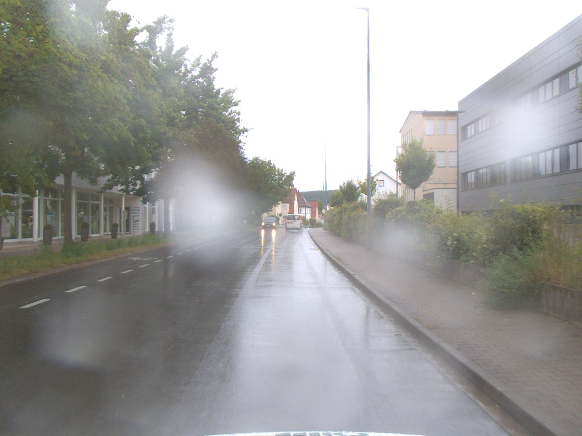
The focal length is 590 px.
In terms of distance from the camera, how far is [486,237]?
10.9 meters

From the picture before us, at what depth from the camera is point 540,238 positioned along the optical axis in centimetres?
905

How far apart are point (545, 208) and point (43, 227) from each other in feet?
96.8

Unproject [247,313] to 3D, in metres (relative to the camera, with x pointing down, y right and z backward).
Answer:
(1.45, -0.69, -9.41)

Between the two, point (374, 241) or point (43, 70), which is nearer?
point (43, 70)

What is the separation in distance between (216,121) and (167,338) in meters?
28.0

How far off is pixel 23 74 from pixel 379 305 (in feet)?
23.7

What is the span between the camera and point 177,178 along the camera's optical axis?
111ft

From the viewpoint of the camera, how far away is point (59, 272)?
593 inches

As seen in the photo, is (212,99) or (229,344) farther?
(212,99)

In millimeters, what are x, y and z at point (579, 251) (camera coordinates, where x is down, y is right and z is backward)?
(435, 3952, -8055)

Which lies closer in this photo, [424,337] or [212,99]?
[424,337]

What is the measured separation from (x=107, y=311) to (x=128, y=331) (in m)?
1.99

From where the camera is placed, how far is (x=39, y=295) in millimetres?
11071

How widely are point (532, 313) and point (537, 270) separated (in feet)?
2.09

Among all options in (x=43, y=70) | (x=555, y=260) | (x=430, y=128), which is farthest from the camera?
(x=430, y=128)

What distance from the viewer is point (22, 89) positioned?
11929 mm

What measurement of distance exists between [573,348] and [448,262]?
712 centimetres

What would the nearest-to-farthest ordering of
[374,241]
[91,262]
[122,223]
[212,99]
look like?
[91,262], [374,241], [212,99], [122,223]

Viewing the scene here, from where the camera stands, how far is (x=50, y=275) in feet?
47.3

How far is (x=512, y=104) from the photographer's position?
41287 mm

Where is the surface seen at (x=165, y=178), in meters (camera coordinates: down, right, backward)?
(-2.21, -7.32, -34.21)

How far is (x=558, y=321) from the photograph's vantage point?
7850 mm
